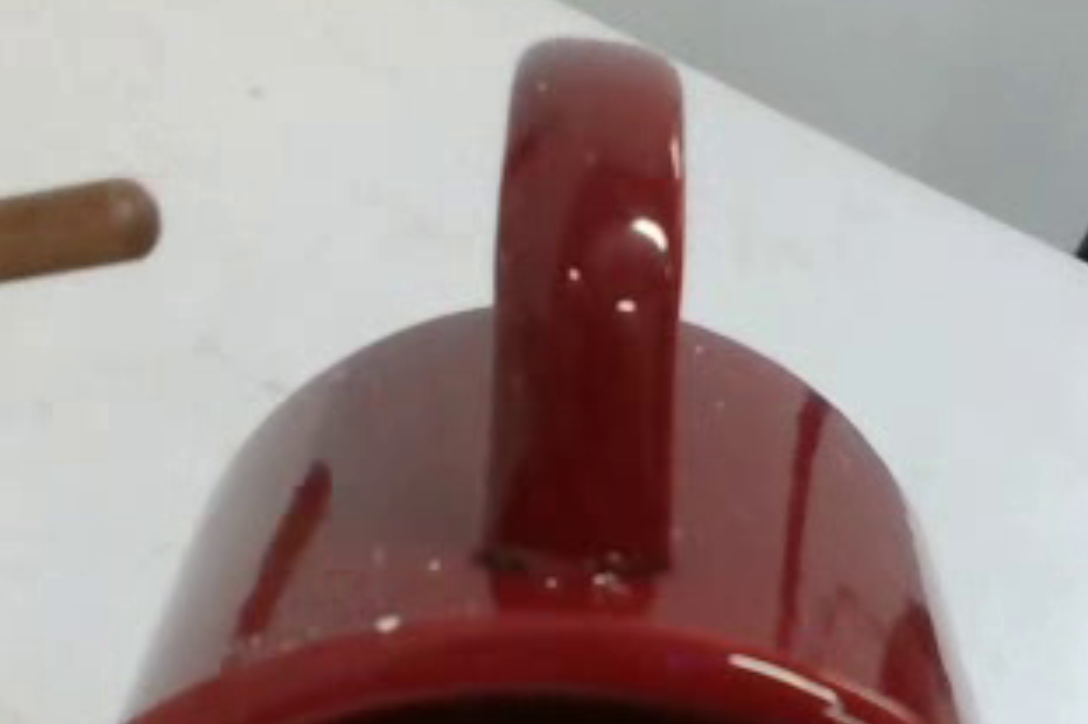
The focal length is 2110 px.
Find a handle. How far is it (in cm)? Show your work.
Pixel: (592, 138)
Endpoints: (497, 302), (675, 309)
Span in the image = √((675 − 497)² + (309 − 302)²) = 178 px
Actual span ≈ 1.2 cm
Depth = focal length × actual span ÷ span in the image = 2110 × 1.2 ÷ 178 = 14.2 cm
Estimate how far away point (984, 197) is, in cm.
104.5
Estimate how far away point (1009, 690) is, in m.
0.482
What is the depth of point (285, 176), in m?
0.533
